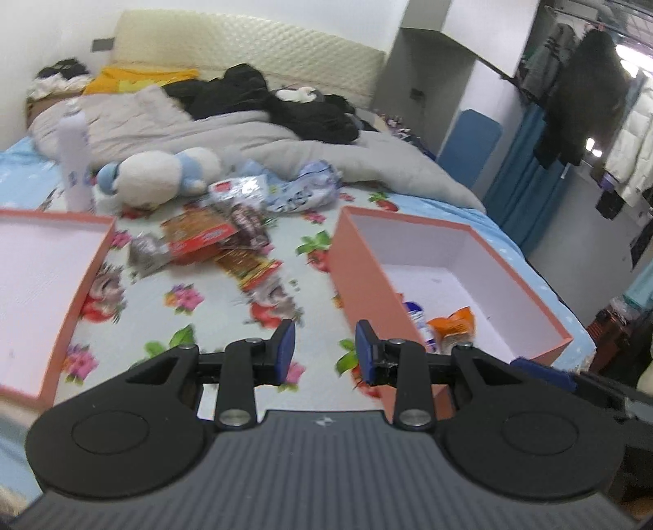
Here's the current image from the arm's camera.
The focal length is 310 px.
Input: Looking at this photo, would you say pixel 121,267 is nearer to the camera than pixel 310,11?
A. No B. Yes
Output: B
Input: From where this photo was taken, how far away is the orange box near 359,265?
A. 42.6 cm B. 67.4 cm
Output: A
Input: What's the camera's distance to pixel 134,228?
A. 47.3 cm B. 17.1 cm C. 10.3 cm D. 28.5 cm
Output: A
Input: In this picture, how far from the camera is pixel 347,351?
A. 40.3 cm B. 56.9 cm C. 28.5 cm D. 20.2 cm
Output: A
Input: Which is at less depth: the floral sheet near 212,322 or pixel 171,380?
A. pixel 171,380 B. the floral sheet near 212,322
Output: A
Input: Pixel 238,14 farther than pixel 87,396 by?
A. 49.0 cm B. 81.5 cm C. 135.6 cm D. 29.4 cm
Output: C
